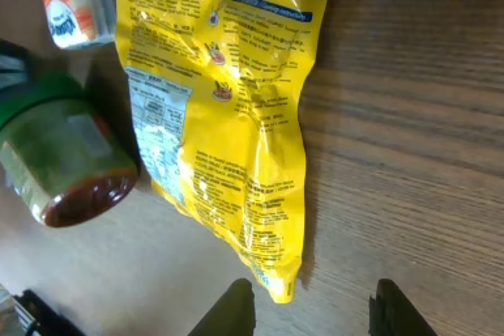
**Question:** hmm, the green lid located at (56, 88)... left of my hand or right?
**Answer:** left

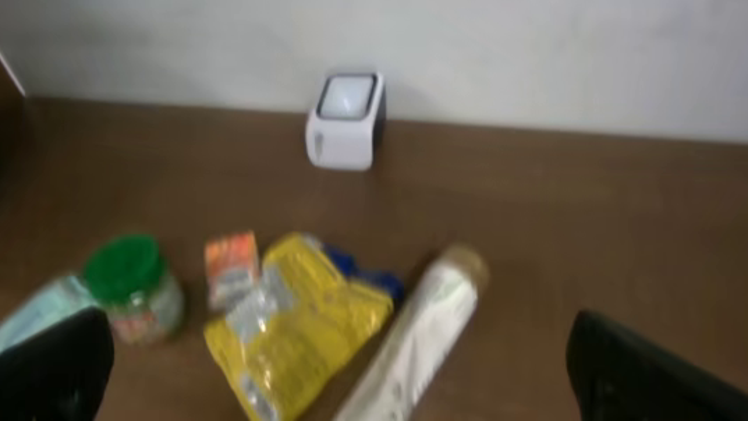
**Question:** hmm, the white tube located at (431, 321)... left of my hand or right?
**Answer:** right

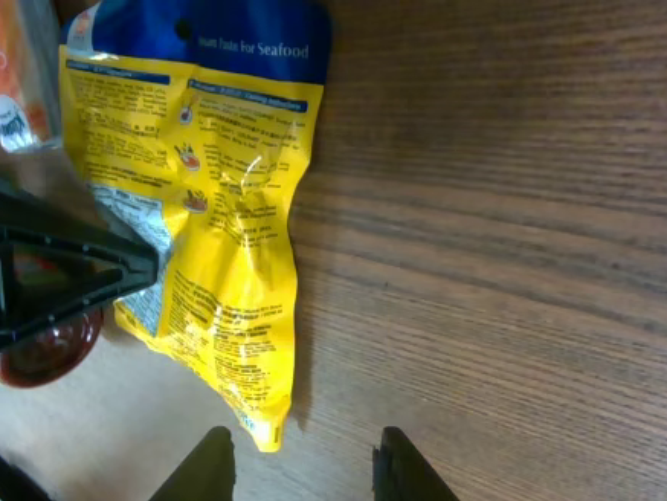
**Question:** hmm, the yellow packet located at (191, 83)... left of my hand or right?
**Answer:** left

